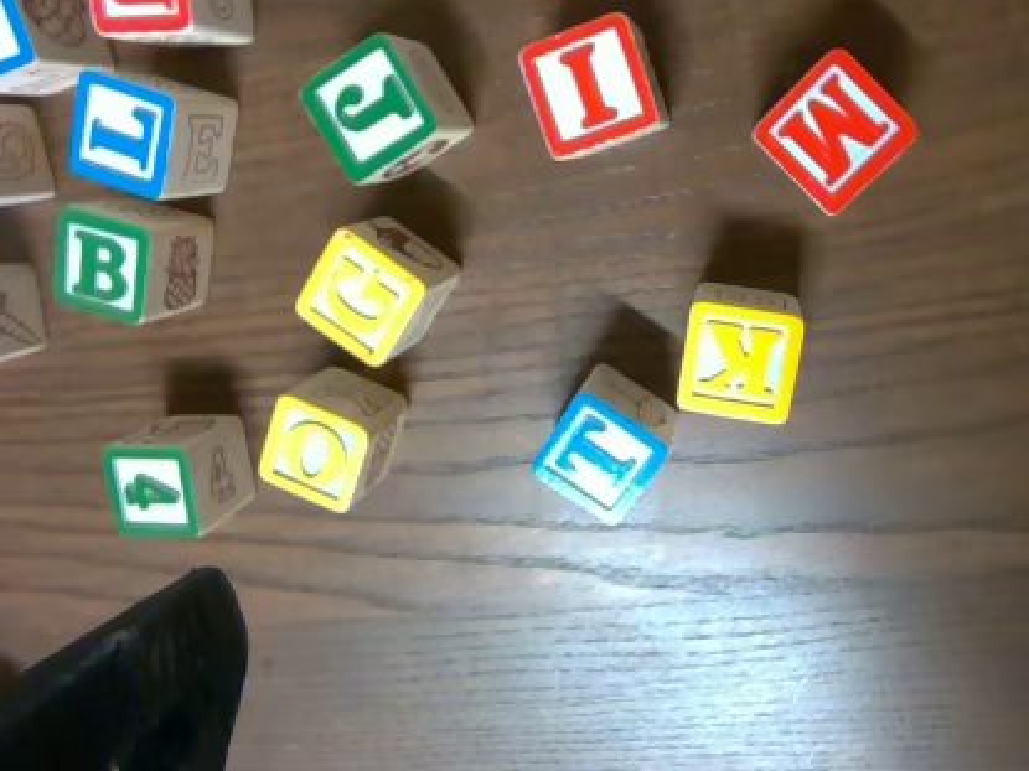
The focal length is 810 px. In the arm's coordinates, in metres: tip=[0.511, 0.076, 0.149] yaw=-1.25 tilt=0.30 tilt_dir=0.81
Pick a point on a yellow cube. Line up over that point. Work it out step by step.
Yellow cube: at (747, 326)
Spot straight below the gripper: (695, 374)
Gap right in the image: about 0.013 m
Gap up in the image: about 0.014 m
Image right, in the arm's axes = (cos(yaw), sin(yaw)) = (cos(-1.25), sin(-1.25)) = (0.315, -0.949)
Image up, in the arm's axes = (-sin(yaw), cos(yaw)) = (0.949, 0.315)
Move = gap right * image right + gap up * image up = 0.013 * (0.315, -0.949) + 0.014 * (0.949, 0.315) = (0.017, -0.008) m
Goal = tip + move = (0.511, 0.076) + (0.017, -0.008) = (0.528, 0.068) m
Distance to move = sqrt(0.017^2 + (-0.008)^2) = 0.019 m
Lined up to begin with (within 0.02 m)? 0.019 < 0.02, so yes
